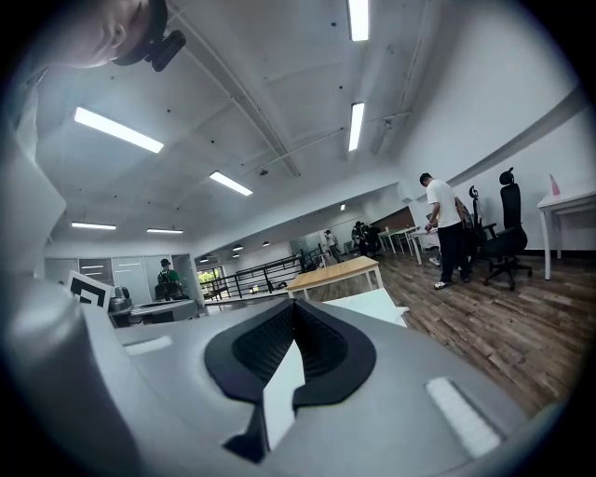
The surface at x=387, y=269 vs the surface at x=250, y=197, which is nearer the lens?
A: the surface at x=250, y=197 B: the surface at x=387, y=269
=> B
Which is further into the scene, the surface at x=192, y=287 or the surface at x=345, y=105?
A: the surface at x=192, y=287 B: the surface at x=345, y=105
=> A
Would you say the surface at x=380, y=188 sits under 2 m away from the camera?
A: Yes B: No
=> B
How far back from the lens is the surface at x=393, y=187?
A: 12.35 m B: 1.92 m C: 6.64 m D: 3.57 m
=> D
